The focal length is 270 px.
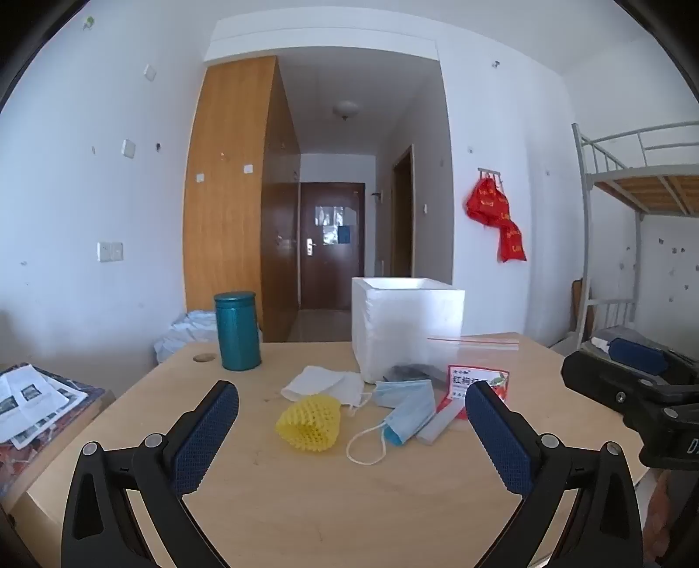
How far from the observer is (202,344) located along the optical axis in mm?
607

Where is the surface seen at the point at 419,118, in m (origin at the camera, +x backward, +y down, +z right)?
(-1.995, -1.712, 0.633)

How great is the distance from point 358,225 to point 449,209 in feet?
8.437

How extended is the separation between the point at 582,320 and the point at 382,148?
3.472 meters

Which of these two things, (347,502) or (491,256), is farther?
(491,256)

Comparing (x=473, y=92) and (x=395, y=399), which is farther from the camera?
(x=473, y=92)

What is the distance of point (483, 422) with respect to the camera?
0.285 feet

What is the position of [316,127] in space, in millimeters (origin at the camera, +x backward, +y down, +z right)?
(-2855, -2237, -443)

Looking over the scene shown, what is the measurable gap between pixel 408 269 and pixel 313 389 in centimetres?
289.3

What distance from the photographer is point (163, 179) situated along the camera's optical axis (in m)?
1.220

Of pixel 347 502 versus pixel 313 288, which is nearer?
pixel 347 502

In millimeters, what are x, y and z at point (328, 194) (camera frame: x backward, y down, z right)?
(-3978, -1728, -351)

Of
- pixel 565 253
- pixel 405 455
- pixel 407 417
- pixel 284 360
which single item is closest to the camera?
pixel 405 455

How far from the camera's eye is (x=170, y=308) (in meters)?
1.448

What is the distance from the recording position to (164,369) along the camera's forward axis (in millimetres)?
450

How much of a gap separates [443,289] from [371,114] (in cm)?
298.4

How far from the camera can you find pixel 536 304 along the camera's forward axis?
182.7cm

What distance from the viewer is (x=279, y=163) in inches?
84.57

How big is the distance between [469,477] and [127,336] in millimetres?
1468

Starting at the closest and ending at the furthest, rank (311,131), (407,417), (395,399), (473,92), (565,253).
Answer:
(407,417)
(395,399)
(473,92)
(565,253)
(311,131)

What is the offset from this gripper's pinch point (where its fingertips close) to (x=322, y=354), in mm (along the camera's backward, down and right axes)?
(-457, 78, -63)

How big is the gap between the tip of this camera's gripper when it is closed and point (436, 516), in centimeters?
18.5

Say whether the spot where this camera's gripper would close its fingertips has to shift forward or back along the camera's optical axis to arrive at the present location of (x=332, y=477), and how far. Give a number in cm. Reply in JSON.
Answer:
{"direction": "forward", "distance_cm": 10.9}

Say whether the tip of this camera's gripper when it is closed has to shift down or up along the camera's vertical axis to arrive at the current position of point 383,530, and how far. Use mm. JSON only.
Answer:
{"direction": "down", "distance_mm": 161}

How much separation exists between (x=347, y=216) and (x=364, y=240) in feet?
1.550

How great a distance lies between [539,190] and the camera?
5.389ft

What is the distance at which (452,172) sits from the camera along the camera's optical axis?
1581 millimetres
